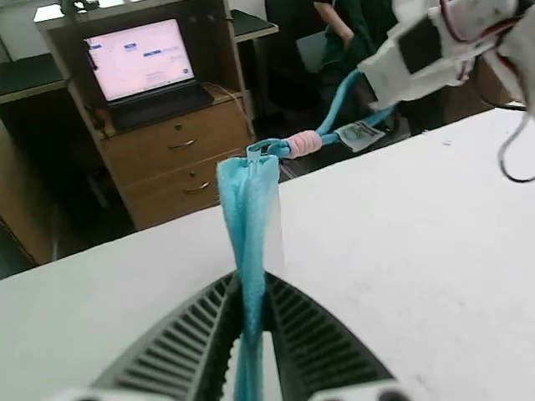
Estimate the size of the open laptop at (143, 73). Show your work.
Physical size ≈ 32.6 cm
Edges: (98, 85), (190, 61)
Size in the image = √((190 − 98)² + (85 − 61)²) = 95 px
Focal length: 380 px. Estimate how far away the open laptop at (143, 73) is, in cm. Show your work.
Depth = focal length × physical size ÷ size in the image = 380 × 32.6 ÷ 95 = 130.4 cm
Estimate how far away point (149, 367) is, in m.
0.085
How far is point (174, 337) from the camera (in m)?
0.094
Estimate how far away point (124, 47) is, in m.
1.261
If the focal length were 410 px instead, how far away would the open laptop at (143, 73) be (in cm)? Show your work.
Depth = focal length × physical size ÷ size in the image = 410 × 32.6 ÷ 95 = 140.7 cm
